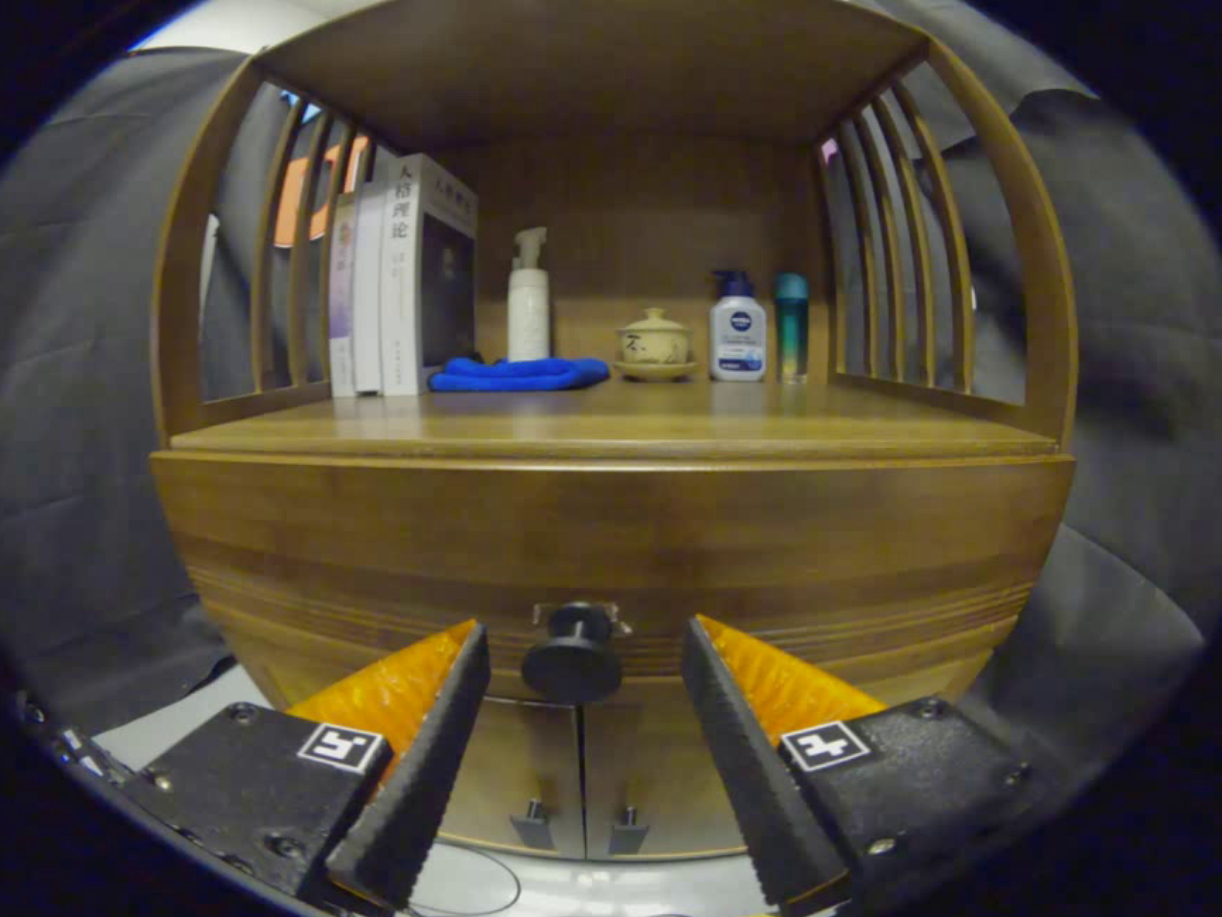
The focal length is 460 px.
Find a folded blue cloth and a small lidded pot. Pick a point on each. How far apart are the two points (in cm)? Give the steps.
Folded blue cloth: pixel (517, 375), depth ≈ 38.4 cm
Small lidded pot: pixel (653, 344), depth ≈ 42.2 cm
Gap in the image plane ≈ 12.9 cm
Depth gap = 42.2 − 38.4 = 3.8 cm
Straight-line distance = √(gap in the image plane² + depth gap²) = √(12.9² + 3.8²) = 13.4 cm
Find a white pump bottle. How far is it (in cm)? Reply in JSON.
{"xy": [529, 296], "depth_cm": 44.9}
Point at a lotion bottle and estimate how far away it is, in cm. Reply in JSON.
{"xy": [739, 329], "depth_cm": 44.4}
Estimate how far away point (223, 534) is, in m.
0.202
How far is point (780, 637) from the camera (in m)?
0.185
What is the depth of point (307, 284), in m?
0.332
